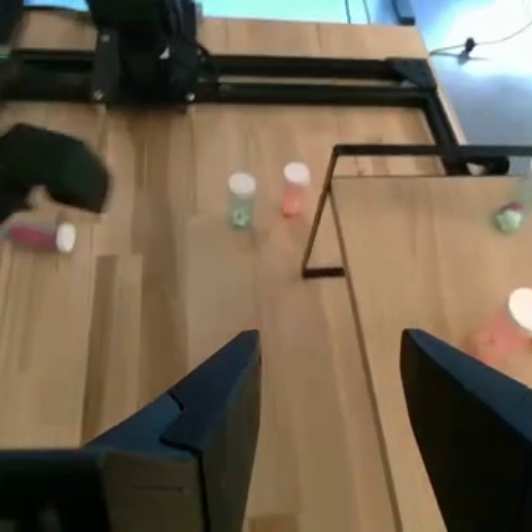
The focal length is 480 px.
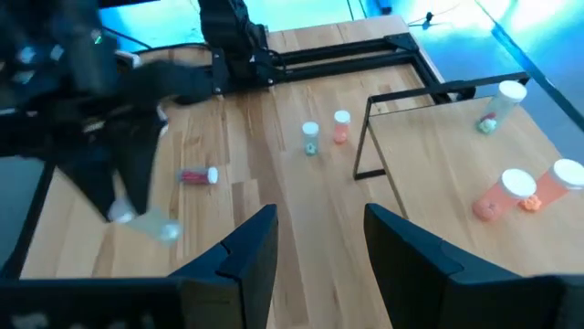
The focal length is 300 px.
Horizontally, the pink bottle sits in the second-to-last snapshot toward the right.
